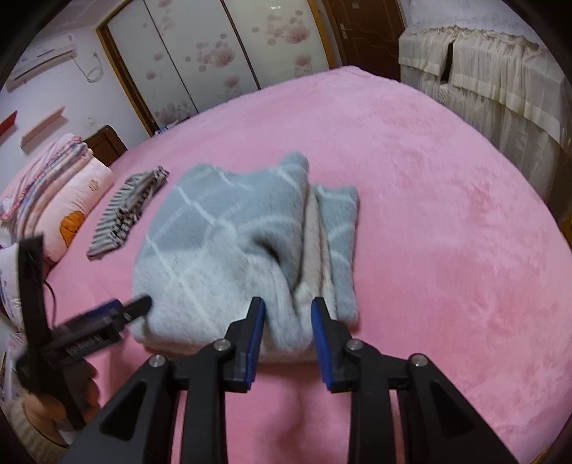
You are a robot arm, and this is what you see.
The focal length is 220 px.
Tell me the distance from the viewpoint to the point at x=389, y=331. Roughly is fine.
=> 0.15 m
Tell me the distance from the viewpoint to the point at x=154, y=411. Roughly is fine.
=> 0.04 m
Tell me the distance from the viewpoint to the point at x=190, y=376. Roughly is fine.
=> 0.06 m
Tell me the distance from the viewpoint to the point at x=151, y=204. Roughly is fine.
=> 0.47 m
